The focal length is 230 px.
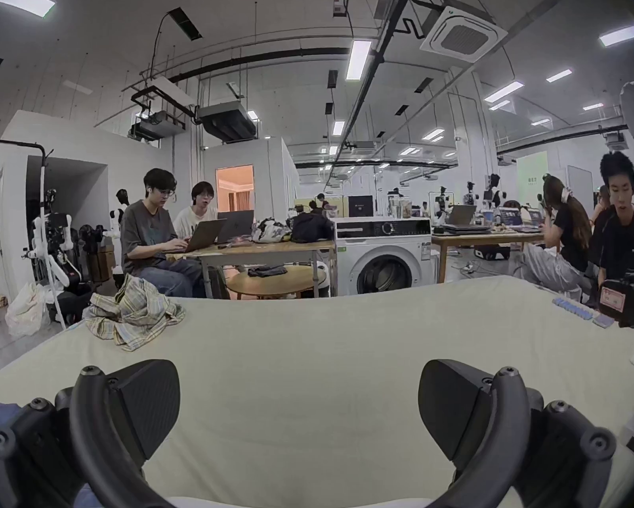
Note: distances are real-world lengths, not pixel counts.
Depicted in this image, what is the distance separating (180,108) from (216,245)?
15.166 feet

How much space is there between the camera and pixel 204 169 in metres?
5.470

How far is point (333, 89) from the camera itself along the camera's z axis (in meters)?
5.867

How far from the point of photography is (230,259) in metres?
1.298

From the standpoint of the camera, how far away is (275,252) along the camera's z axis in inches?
45.79

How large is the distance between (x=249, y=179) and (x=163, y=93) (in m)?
3.256

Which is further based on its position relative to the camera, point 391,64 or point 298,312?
point 391,64

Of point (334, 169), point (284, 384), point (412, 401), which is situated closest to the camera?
point (412, 401)

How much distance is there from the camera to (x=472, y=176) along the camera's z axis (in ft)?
16.348

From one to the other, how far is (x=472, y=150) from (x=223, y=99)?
23.488 ft

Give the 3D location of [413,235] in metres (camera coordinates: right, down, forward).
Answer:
(0.561, -0.105, 1.234)

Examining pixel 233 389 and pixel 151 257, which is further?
pixel 151 257

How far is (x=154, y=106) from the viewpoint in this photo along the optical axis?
3547mm

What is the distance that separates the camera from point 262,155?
5626 mm

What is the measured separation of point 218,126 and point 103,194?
9.760 ft

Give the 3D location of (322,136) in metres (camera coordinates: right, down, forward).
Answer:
(0.259, -4.026, 7.092)

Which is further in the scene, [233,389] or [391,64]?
[391,64]

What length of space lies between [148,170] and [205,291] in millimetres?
4857

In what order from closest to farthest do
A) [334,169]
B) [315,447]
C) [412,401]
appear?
[315,447]
[412,401]
[334,169]

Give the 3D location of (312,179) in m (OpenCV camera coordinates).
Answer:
(-0.130, -2.547, 7.433)

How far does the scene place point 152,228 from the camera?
1.307 m

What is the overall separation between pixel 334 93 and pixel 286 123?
1.874 metres

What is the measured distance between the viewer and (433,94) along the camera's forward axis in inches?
217.61
